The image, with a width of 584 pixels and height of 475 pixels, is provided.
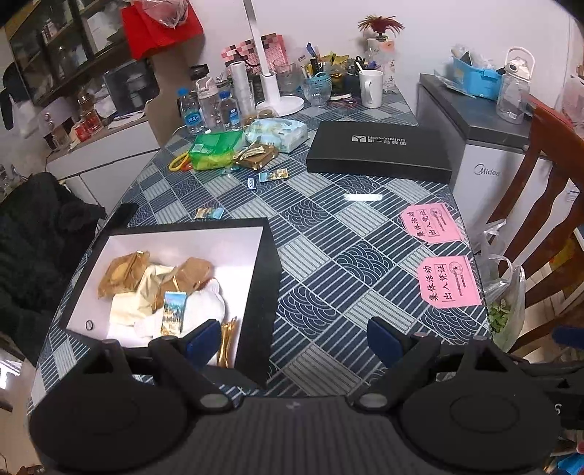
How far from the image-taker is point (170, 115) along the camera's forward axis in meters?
0.94

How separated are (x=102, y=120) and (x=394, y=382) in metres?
1.49

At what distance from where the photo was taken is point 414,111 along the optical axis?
1031mm

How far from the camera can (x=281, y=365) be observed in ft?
1.12

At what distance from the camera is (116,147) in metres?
0.94

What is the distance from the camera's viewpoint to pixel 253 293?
291 mm

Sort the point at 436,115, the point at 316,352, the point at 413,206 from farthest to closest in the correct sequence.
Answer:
the point at 436,115, the point at 413,206, the point at 316,352

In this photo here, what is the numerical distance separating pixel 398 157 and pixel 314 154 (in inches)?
7.27

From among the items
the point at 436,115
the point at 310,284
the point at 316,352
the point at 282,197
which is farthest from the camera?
the point at 436,115

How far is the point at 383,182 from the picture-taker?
53.7cm

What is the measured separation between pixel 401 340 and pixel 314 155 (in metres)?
0.53

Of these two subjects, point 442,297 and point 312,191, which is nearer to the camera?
point 442,297

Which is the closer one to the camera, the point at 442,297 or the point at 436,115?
the point at 442,297

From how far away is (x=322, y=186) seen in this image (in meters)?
0.55

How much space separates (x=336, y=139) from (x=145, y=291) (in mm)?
518

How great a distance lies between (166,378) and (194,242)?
348 mm

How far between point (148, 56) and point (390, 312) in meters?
1.11

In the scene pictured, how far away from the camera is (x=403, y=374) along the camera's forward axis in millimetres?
71

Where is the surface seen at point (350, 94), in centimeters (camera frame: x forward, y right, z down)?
(81.4, 20.2, -56.2)

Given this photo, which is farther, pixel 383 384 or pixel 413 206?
pixel 413 206

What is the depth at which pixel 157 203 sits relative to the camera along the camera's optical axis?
2.029 feet

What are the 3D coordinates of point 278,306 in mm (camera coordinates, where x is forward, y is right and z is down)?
(399, -22, 75)

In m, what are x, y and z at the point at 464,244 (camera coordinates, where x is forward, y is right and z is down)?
(0.411, 0.301, -0.020)
